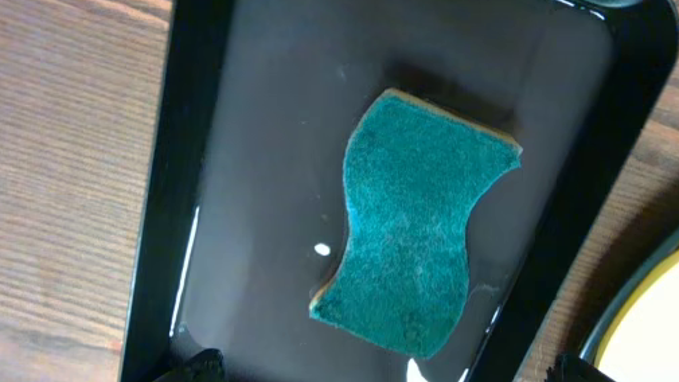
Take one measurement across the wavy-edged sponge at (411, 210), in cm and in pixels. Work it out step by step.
True size ~ 11.6 cm
Edge pixels: (362, 338), (450, 113)
Size in the image = sqrt((450 - 362)**2 + (338 - 113)**2) = 242 px
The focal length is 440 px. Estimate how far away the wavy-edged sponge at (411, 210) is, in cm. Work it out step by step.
Depth = focal length * true size / size in the image = 440 * 11.6 / 242 = 21.1 cm
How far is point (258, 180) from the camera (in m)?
0.23
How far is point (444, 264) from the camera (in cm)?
20.6
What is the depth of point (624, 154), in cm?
17.9
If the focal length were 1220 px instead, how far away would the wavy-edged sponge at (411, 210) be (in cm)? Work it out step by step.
Depth = focal length * true size / size in the image = 1220 * 11.6 / 242 = 58.5 cm
